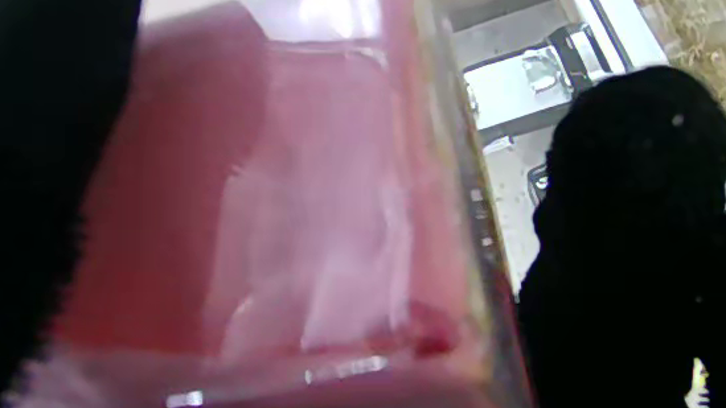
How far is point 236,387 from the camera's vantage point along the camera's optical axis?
6.9 centimetres

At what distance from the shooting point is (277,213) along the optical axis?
7.8 centimetres

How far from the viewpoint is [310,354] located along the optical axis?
2.72 inches

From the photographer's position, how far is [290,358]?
0.069 meters

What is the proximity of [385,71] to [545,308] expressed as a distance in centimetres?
4.6

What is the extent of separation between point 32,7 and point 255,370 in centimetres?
3.8

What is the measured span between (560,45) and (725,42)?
0.300 m

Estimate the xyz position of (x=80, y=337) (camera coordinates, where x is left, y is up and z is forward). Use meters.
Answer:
(0.030, -0.014, 0.076)

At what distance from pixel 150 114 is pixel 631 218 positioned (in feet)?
0.208

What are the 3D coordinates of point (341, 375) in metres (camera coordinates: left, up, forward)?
(0.002, -0.016, 0.067)

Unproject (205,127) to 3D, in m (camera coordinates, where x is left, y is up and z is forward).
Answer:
(0.019, 0.009, 0.087)

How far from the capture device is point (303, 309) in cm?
7.2

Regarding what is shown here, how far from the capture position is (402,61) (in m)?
0.085

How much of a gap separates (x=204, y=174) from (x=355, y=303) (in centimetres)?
2.5

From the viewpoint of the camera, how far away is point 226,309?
2.92 inches

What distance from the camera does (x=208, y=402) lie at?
0.070 metres

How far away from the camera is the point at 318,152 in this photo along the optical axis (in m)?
0.081

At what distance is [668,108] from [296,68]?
4.7cm
